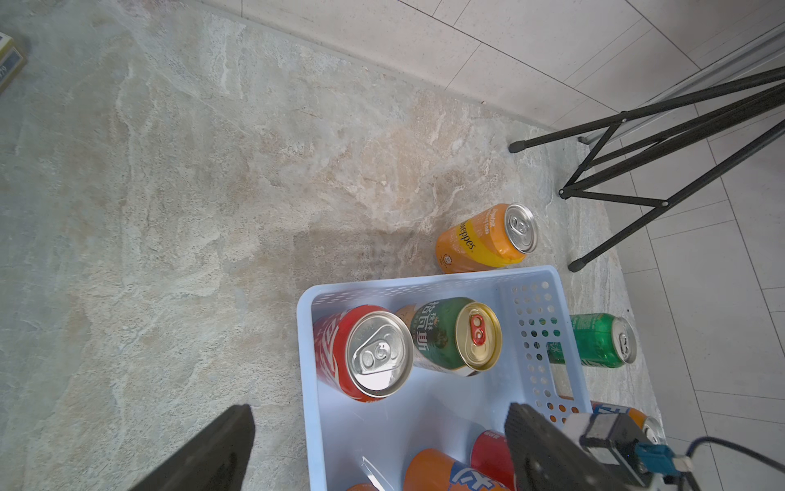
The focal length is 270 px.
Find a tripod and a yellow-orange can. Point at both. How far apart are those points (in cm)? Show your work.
Tripod: pixel (701, 127), depth: about 38.7 cm
Yellow-orange can: pixel (489, 242), depth: about 29.2 cm
Offset across the image: about 37.3 cm
Depth offset = 38.7 - 29.2 = 9.5 cm
Total distance = sqrt(offset across the image^2 + depth offset^2) = sqrt(37.3^2 + 9.5^2) = 38.5 cm
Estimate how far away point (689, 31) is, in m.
0.437
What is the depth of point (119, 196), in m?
0.232
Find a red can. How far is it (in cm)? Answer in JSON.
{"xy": [364, 345], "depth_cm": 18.4}
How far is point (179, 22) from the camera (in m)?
0.285
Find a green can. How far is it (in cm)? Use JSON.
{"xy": [454, 326], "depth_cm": 22.4}
